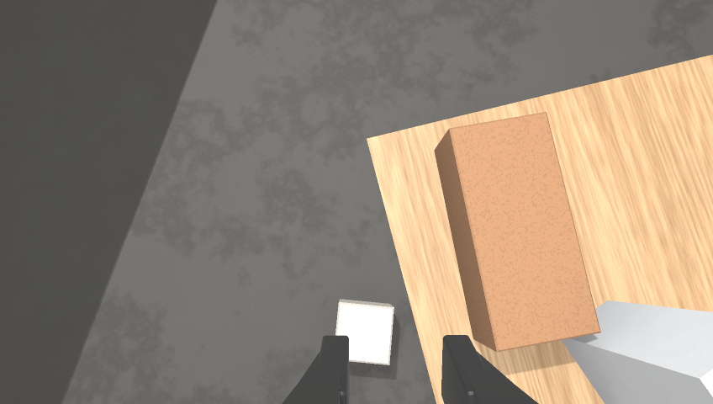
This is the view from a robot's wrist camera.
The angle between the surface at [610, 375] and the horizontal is 90 deg.
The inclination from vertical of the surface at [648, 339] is 0 deg.
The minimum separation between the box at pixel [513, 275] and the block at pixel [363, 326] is 0.040 m.
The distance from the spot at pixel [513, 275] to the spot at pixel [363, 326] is 0.073 m.
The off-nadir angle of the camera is 9 deg.
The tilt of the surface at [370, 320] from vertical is 90 deg.
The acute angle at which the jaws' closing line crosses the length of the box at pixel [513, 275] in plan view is 80 deg.
